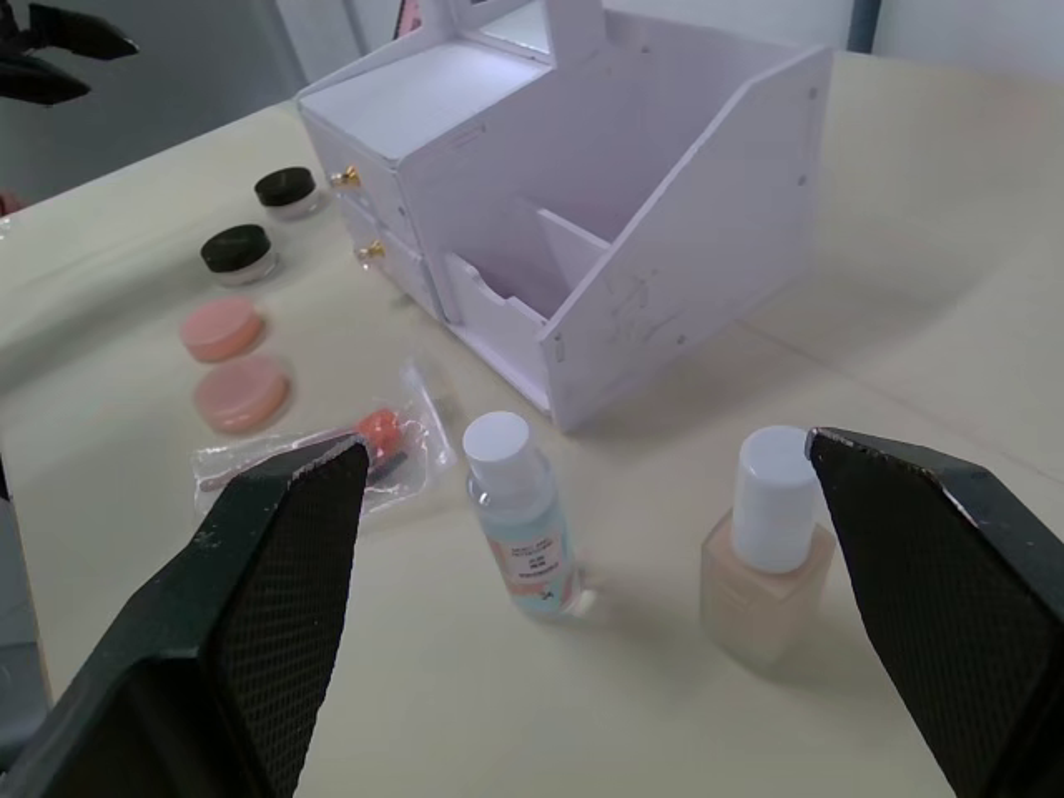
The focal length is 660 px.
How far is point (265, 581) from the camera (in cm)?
6.3
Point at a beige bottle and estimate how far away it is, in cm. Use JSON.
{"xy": [767, 556], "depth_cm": 19.4}
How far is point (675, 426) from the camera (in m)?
0.339
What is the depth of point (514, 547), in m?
0.231
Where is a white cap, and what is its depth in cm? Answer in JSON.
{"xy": [773, 522], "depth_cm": 18.3}
